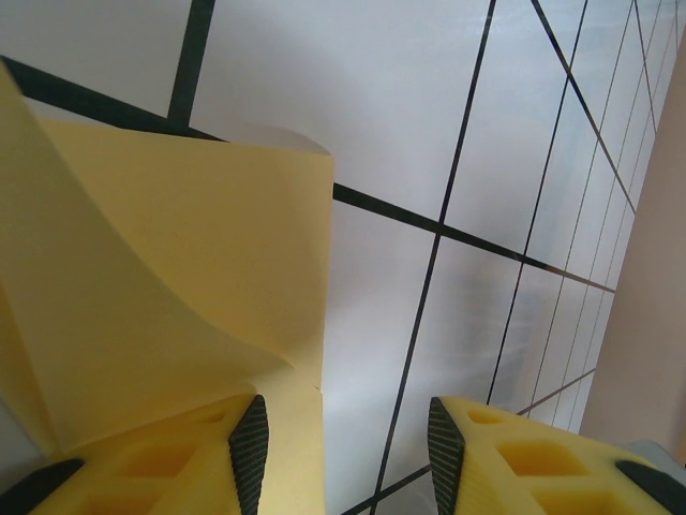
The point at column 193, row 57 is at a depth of 7 cm.
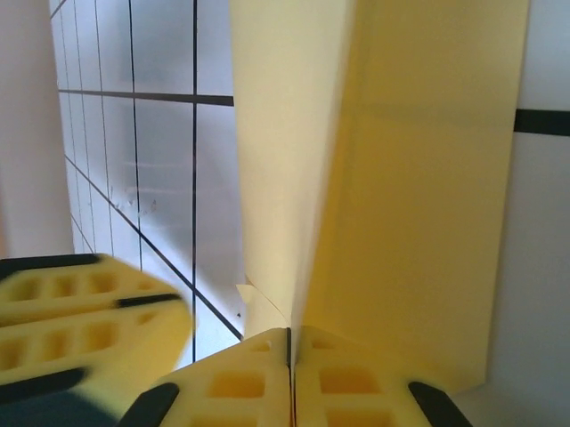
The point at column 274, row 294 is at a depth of 13 cm.
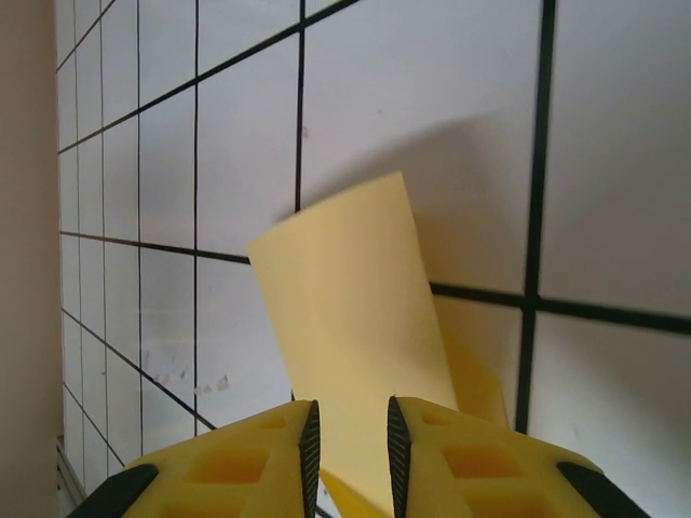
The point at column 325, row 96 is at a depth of 16 cm.
